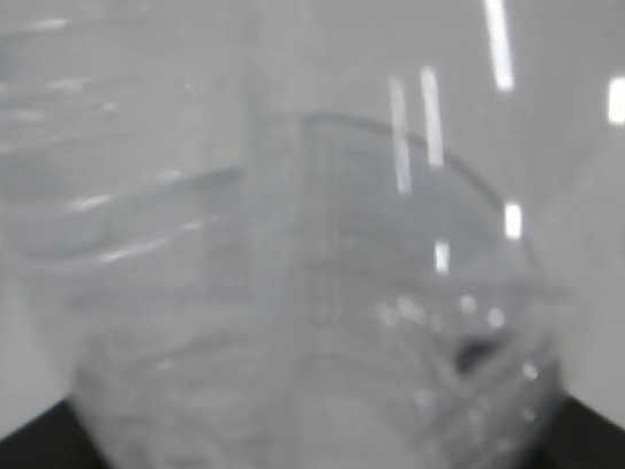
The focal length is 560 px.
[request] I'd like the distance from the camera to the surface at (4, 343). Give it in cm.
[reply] 45.8
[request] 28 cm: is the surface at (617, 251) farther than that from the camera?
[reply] Yes
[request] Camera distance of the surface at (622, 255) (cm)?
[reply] 37.8
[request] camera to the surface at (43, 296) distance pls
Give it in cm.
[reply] 46.7
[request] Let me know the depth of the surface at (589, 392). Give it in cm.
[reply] 34.9
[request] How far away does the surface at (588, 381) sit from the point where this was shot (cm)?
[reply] 35.1
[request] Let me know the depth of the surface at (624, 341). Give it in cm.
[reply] 35.2
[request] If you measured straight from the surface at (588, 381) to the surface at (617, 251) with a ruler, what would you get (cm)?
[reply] 9.0
